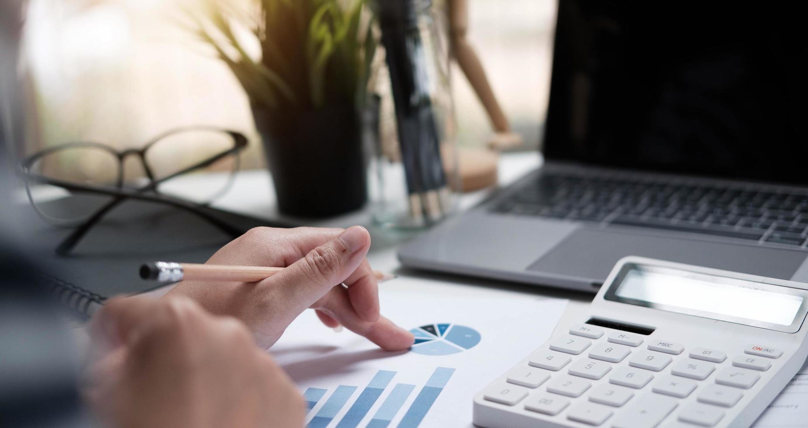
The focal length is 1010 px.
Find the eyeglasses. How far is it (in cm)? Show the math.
Position in the image: (113, 187)
Edge pixels: (27, 193), (237, 160)
Size in the image = √((237 - 27)² + (193 - 160)²) = 213 px
True size ≈ 14.6 cm
Depth = focal length · true size / size in the image = 1010 · 14.6 / 213 = 69.2 cm
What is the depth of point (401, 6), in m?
0.588
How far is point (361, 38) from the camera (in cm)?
62.8
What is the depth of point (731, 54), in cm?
61.3
